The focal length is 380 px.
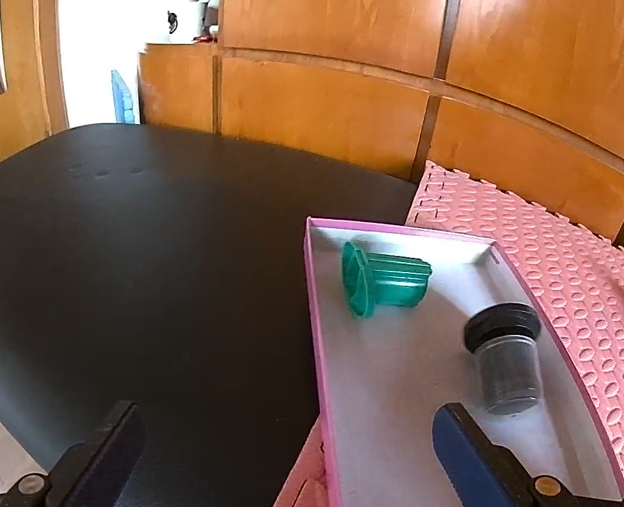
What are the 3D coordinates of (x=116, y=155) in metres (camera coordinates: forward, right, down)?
(0.585, -0.335, -0.179)

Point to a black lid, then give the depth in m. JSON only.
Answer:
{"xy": [502, 325], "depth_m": 0.220}

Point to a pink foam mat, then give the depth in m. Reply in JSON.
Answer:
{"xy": [594, 298], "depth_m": 0.356}

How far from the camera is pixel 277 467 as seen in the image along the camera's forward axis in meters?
0.194

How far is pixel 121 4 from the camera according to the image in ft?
3.680

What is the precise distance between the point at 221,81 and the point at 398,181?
37.5 centimetres

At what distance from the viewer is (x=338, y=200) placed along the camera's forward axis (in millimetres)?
491

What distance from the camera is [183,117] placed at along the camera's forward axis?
28.78 inches

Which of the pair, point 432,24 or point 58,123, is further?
point 58,123

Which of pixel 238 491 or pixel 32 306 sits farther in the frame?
pixel 32 306

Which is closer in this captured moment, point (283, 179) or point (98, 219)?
point (98, 219)

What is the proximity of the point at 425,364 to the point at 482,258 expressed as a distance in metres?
0.157

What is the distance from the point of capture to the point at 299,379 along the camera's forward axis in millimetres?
250

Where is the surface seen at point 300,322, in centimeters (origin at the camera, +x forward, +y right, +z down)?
(29.9, -0.9, 5.5)

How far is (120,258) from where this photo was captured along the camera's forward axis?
1.158 ft

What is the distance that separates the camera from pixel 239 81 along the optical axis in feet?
2.081

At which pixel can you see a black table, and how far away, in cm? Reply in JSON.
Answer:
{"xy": [119, 261], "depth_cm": 34.9}

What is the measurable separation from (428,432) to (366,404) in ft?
0.139

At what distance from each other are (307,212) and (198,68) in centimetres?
42.6

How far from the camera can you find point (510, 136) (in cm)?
50.9
